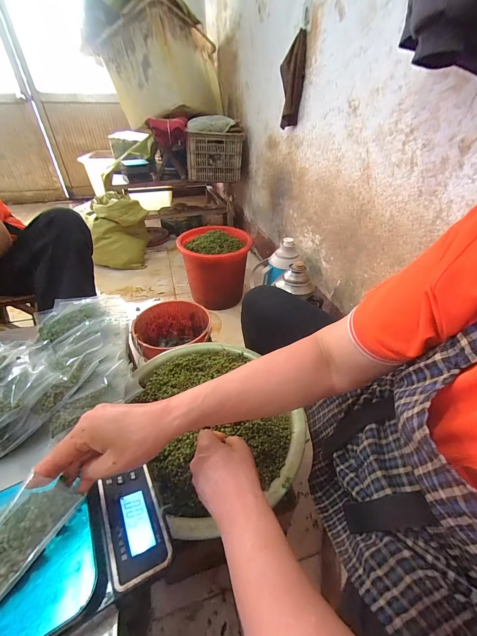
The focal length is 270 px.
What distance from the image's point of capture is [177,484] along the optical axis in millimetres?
417

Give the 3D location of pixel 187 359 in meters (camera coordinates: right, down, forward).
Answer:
(-0.108, 0.088, 0.565)

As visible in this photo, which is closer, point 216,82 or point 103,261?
point 103,261

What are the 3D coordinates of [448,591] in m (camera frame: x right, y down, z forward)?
(0.214, 0.280, 0.272)

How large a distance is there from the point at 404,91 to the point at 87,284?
101.9 cm

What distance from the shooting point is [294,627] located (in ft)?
0.635

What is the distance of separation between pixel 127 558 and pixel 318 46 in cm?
144.8

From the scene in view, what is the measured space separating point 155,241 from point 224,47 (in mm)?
1478

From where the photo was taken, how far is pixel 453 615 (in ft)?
0.842

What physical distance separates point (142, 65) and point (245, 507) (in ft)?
7.519

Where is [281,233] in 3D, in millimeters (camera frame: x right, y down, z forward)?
(236, -464, 1468)

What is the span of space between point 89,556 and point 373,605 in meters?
0.290

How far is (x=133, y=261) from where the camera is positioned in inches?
71.47

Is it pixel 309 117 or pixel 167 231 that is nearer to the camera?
pixel 309 117

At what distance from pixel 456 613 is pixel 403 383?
0.732 ft

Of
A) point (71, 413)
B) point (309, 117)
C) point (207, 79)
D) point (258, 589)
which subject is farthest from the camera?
point (207, 79)

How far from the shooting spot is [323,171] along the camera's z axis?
103.4 centimetres

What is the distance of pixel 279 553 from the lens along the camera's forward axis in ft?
0.760

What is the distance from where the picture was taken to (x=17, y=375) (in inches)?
14.77

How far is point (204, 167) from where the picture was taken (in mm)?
1754

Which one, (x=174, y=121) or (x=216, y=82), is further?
(x=216, y=82)

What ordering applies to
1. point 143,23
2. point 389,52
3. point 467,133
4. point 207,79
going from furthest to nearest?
point 207,79 → point 143,23 → point 389,52 → point 467,133

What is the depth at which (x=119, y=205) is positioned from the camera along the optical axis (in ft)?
5.403
